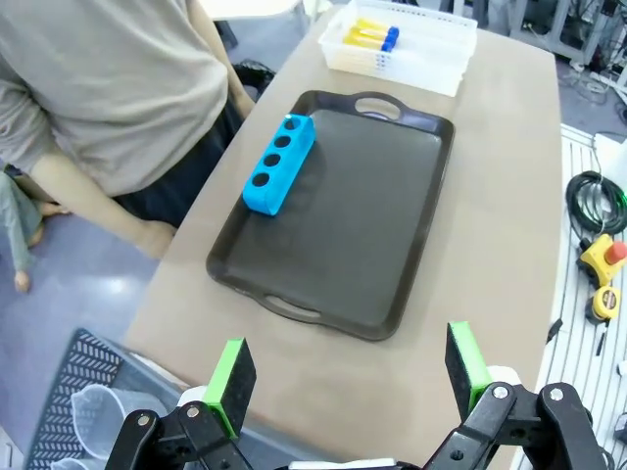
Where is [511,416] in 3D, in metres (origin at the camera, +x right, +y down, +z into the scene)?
(0.055, 0.049, 0.081)

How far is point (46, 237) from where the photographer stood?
1.821 m

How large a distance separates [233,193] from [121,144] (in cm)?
20.8

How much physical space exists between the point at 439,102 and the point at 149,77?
0.511 meters

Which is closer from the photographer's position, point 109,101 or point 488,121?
point 109,101

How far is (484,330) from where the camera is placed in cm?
43.9

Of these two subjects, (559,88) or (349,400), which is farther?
(559,88)

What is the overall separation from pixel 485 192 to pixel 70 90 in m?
0.642

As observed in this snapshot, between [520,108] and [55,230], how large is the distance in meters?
2.415

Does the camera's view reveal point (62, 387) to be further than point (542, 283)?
No

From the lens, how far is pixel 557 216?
48.8cm

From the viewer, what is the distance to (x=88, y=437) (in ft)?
1.093

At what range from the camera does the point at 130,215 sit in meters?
0.609

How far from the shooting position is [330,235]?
52.3 cm

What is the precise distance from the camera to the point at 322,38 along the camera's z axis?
2.067 feet

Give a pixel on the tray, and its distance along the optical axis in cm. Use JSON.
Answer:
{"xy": [392, 226], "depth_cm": 51.6}

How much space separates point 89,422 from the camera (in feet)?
1.147

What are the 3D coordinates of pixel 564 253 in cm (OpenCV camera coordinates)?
(49.5, 2.5, 59.0)
